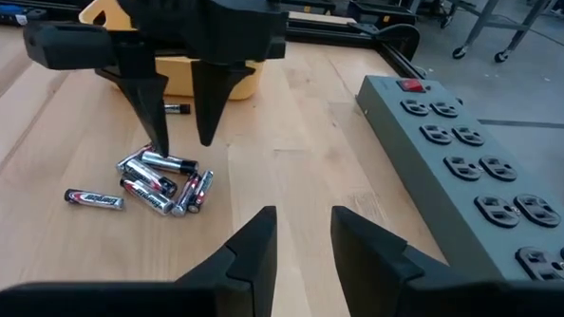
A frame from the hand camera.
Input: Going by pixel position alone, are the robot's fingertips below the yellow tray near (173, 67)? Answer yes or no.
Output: Yes.
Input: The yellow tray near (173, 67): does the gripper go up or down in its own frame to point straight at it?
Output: It's up in the gripper's frame.
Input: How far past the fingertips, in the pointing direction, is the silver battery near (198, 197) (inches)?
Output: Around 5.2 inches forward.
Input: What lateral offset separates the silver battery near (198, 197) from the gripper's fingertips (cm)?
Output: It comes to 7.4 centimetres to the left.
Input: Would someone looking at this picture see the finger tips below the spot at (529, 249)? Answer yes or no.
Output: No.
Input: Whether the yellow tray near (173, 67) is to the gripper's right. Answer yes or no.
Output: no
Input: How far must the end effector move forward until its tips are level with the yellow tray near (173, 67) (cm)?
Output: That'd be 25.2 centimetres.
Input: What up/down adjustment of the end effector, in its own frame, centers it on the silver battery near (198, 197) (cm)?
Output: You'd move 5.7 centimetres down.
